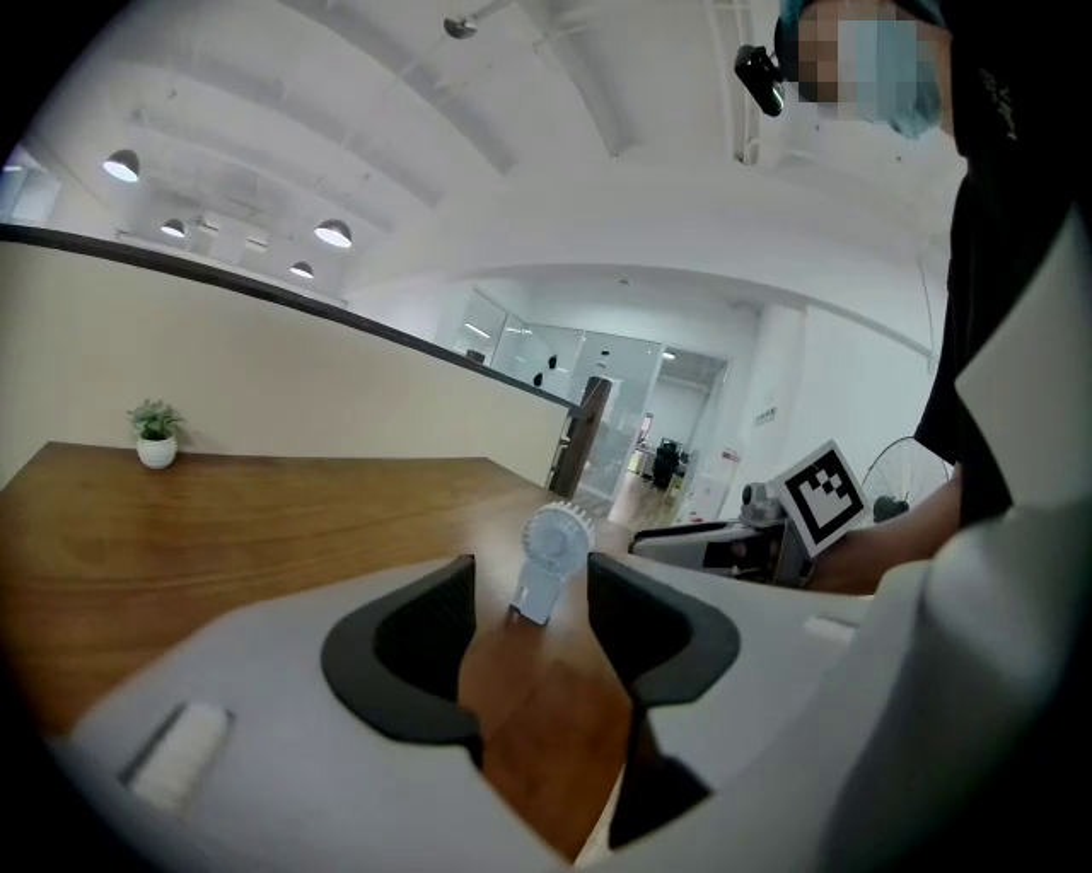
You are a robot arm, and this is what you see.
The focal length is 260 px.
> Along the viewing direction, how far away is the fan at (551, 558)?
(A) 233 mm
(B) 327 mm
(A) 233 mm
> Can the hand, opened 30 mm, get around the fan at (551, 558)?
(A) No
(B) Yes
(A) No
